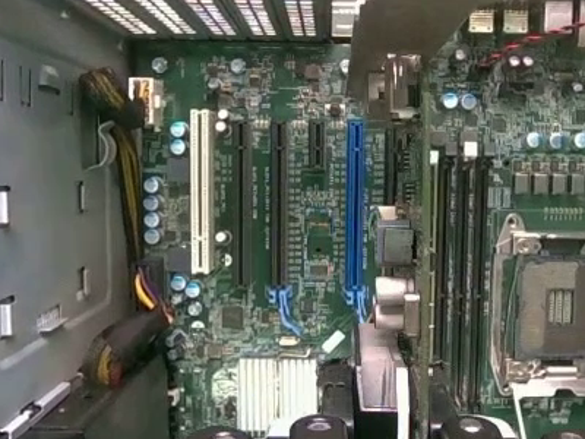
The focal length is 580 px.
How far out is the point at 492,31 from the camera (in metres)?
0.286

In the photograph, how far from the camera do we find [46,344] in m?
0.235

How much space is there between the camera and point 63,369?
24.7 centimetres

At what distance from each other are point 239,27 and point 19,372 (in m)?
0.177

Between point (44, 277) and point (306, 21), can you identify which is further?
point (306, 21)

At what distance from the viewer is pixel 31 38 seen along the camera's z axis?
220 millimetres

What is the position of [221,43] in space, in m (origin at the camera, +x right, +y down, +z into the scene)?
(-0.037, -0.094, 0.311)

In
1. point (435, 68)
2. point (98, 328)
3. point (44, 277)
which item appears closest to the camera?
point (44, 277)

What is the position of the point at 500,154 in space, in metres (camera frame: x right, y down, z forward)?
(0.114, -0.036, 0.304)

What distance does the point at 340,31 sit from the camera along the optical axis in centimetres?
28.6

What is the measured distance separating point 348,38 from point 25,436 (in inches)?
8.92

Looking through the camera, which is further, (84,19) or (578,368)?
(578,368)

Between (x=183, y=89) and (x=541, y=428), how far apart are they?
0.901ft

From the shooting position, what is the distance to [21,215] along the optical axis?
0.216m

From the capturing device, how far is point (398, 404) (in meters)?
0.120

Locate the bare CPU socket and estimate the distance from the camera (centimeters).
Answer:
(563, 302), 30.8 centimeters

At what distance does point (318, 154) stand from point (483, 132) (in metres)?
0.091

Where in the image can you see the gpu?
(386, 243)

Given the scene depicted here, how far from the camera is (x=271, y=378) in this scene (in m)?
0.319
